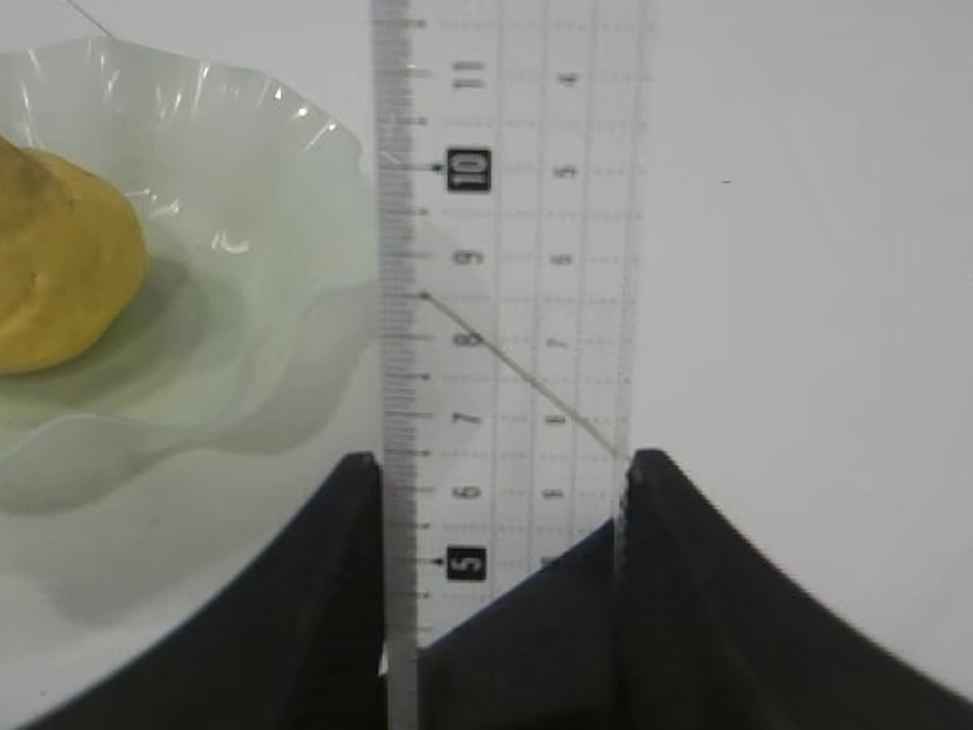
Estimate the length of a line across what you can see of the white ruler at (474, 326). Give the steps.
True size ~ 3.1 cm
Edges: (385, 326), (631, 326)
Size in the image = 631 - 385 = 246 px
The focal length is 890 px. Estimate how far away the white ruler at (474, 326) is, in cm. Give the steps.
Depth = focal length * true size / size in the image = 890 * 3.1 / 246 = 11.2 cm
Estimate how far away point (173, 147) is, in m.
0.364
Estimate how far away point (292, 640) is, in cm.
7.5
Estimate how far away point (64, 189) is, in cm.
28.1
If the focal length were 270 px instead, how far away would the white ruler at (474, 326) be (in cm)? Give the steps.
Depth = focal length * true size / size in the image = 270 * 3.1 / 246 = 3.4 cm
